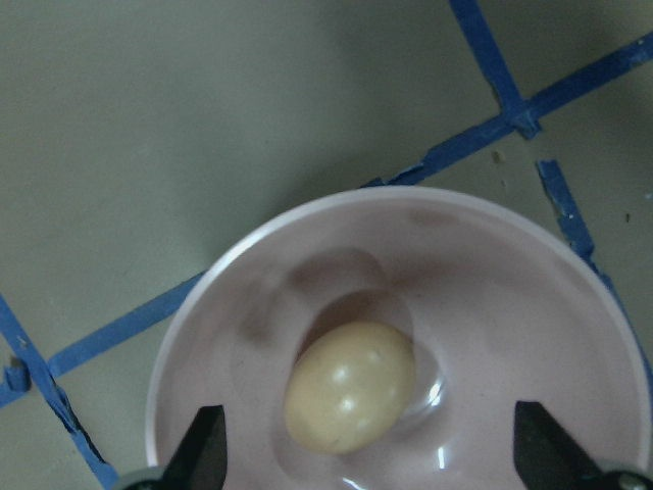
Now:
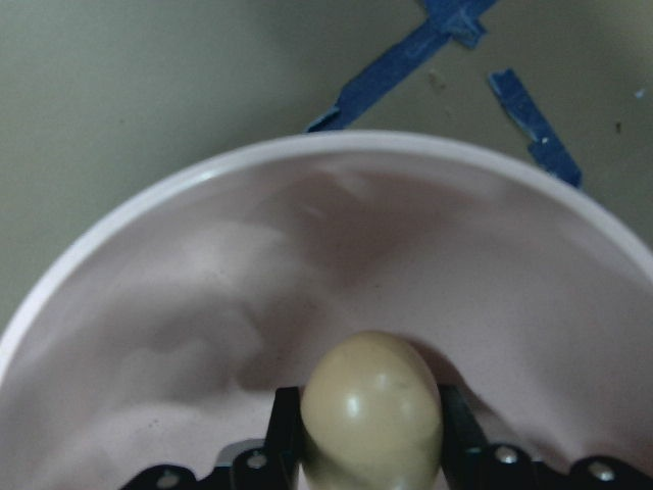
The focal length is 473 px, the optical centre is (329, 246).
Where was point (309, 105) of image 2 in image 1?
[403, 157]
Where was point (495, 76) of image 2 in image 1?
[542, 162]
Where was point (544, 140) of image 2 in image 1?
[570, 216]
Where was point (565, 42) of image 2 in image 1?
[599, 148]
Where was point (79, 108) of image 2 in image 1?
[237, 128]
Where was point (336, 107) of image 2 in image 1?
[422, 163]
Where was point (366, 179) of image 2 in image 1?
[436, 219]
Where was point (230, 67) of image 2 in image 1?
[351, 120]
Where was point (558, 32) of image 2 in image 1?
[595, 140]
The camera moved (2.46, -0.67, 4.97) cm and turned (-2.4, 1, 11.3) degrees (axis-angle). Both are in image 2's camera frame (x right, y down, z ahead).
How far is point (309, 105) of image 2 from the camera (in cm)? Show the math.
Same point in image 1: (403, 157)
Lens distortion: small
Corrected for the turn = (403, 157) rotated by (2.4, -1, -11.3) degrees = (374, 125)
Disparity in x = 374 - 309 = 65 px
Pixels from centre = 374 - 329 = 45 px
Depth = (focal length × move right - pixels from centre × move ahead) / disparity = (473 × 2.46 - 45 × 4.97) / 65 = (1163.58 - 223.65) / 65 = 939.93 / 65 = 14.5 cm
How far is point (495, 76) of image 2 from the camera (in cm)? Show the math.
Same point in image 1: (542, 162)
Lens distortion: small
Corrected for the turn = (542, 162) rotated by (2.4, -1, -11.3) degrees = (512, 103)
Disparity in y = 103 - 76 = 27 px
Pixels from centre = 103 - 246 = -143 px
Depth = (focal length × move down - pixels from centre × move ahead) / disparity = (473 × (-0.67) - (-143) × 4.97) / 27 = (-316.91 - (-710.71)) / 27 = 393.8 / 27 = 14.6 cm
